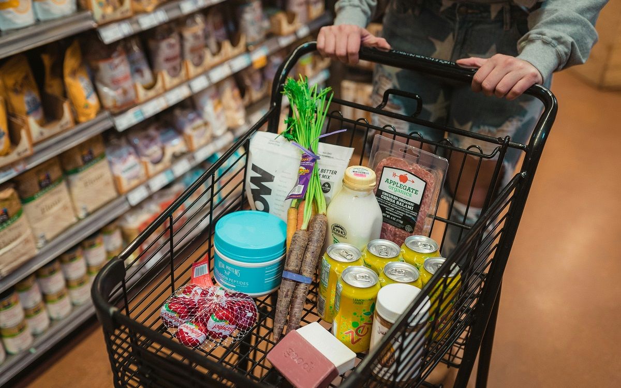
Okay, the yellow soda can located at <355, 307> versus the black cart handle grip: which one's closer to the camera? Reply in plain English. The yellow soda can is closest.
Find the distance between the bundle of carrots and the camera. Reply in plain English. That's 1.22 meters.
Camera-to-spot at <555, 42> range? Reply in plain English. Roughly 1.22 meters.
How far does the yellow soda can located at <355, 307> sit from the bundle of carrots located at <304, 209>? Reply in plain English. ~0.20 meters
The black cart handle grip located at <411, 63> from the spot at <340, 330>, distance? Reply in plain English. Best guess: 0.45 meters.
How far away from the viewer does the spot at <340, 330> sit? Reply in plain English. 1.11 meters or so.
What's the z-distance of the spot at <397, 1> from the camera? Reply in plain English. That's 1.44 meters.
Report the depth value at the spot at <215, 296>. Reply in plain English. Looks like 1.16 meters.
